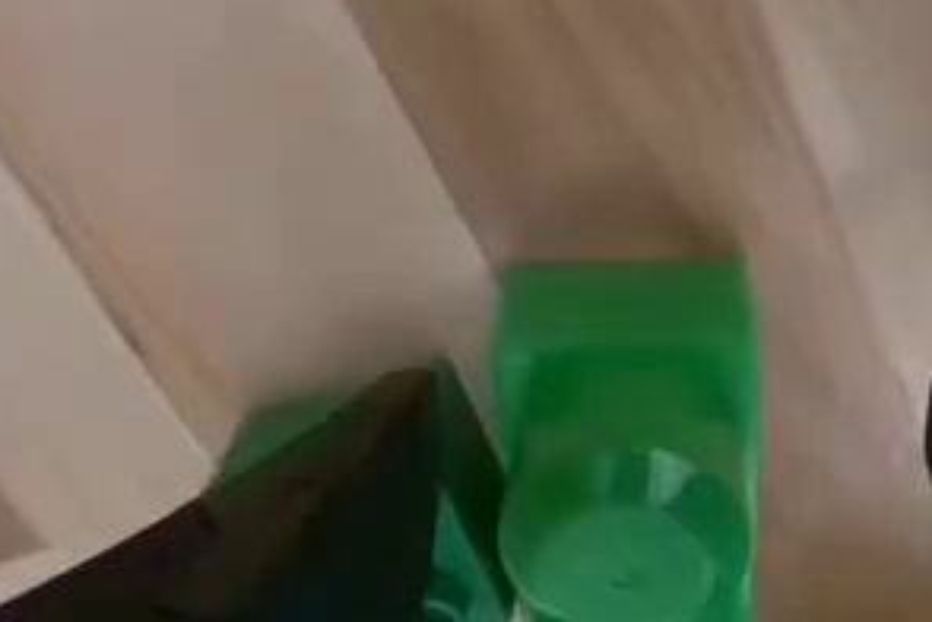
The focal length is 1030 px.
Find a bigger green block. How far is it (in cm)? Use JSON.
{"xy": [629, 471], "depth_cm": 10.8}
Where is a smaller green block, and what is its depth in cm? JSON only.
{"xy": [467, 544], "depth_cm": 13.9}
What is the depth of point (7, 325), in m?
0.144
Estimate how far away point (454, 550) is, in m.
0.139
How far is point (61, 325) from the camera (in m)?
0.144
